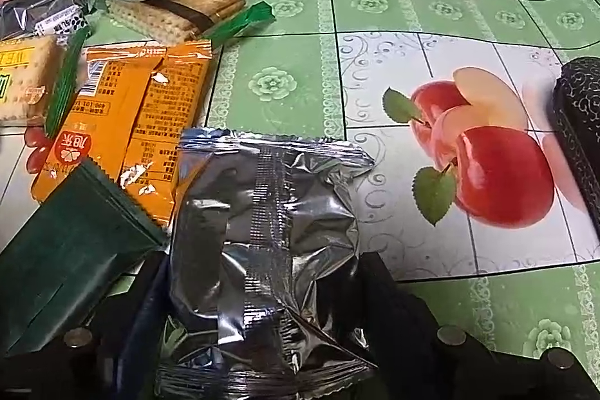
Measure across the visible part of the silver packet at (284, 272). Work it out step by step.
Real size ~ 5.1 cm
Edge pixels: (171, 262), (351, 278)
Size in pixels = sqrt((351 - 171)**2 + (278 - 262)**2) = 181 px
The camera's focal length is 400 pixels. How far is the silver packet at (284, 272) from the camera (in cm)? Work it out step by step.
Distance from the camera = focal length * real size / size in pixels = 400 * 5.1 / 181 = 11.3 cm
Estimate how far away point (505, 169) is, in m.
0.14
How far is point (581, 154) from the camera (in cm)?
12.9
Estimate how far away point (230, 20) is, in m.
0.20
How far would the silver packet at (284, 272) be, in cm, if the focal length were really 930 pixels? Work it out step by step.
Distance from the camera = focal length * real size / size in pixels = 930 * 5.1 / 181 = 26.2 cm
